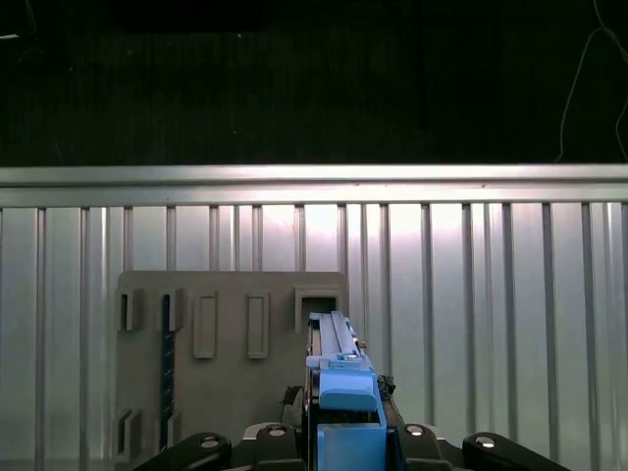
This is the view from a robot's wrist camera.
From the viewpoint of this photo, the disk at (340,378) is 12.2 cm away.
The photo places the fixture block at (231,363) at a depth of 34.5 cm.
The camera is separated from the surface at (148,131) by 118.0 cm.
